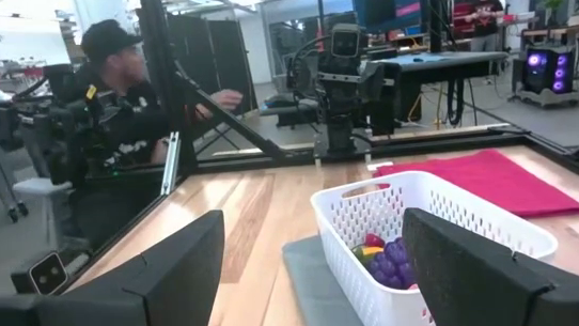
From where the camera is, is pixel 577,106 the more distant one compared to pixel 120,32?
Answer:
yes
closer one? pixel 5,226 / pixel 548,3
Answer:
Of pixel 5,226 and pixel 548,3, nearest the camera position is pixel 5,226.
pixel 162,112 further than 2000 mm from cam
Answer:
no
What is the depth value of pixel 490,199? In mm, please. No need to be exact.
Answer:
The distance from the camera to pixel 490,199 is 504 mm.
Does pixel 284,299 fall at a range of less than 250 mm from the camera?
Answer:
no
